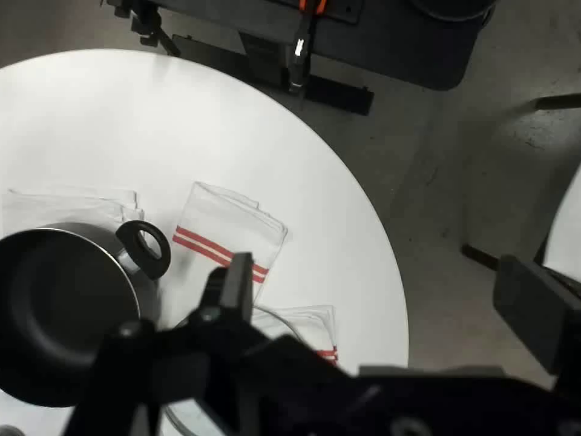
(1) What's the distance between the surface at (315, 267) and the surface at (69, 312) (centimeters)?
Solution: 39.1 cm
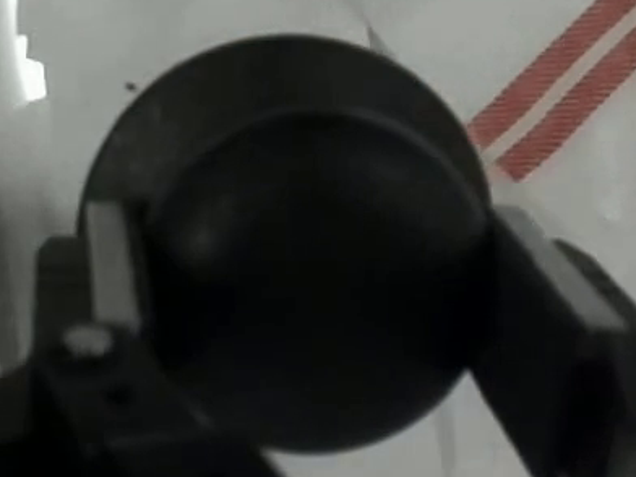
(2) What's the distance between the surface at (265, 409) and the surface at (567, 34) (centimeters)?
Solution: 24.5 cm
